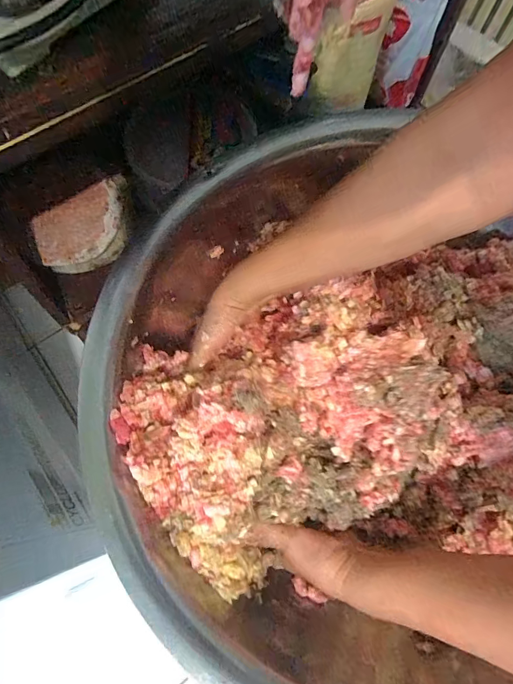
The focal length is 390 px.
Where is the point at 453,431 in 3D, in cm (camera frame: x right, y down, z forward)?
(17.6, 8.4, 37.5)

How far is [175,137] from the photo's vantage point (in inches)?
20.09

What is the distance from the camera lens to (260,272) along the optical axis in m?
0.384

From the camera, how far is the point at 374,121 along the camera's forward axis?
486 mm

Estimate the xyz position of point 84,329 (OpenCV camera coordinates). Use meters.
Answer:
(-0.255, -0.016, 0.557)

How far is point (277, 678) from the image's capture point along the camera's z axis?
311 mm

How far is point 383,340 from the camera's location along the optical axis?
0.345 metres

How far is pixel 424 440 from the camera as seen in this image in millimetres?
343

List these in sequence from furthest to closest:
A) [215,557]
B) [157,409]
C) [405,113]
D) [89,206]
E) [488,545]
[89,206] > [405,113] > [488,545] > [157,409] > [215,557]

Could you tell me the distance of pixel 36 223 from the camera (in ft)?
1.712

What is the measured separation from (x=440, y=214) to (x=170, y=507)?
332 millimetres

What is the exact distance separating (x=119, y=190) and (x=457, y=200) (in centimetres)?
44.4

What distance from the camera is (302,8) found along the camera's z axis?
7.22 inches

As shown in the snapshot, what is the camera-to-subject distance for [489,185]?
279 millimetres

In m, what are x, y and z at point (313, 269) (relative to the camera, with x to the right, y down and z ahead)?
(0.048, -0.064, 0.365)

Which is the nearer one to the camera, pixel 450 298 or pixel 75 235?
pixel 450 298

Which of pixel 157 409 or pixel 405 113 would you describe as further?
pixel 405 113

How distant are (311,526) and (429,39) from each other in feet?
2.216

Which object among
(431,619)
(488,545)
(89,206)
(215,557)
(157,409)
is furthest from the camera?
(89,206)

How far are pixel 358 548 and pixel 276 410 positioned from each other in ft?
0.478

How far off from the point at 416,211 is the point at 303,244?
0.093 meters

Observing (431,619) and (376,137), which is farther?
(376,137)

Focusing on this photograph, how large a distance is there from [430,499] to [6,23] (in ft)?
1.761
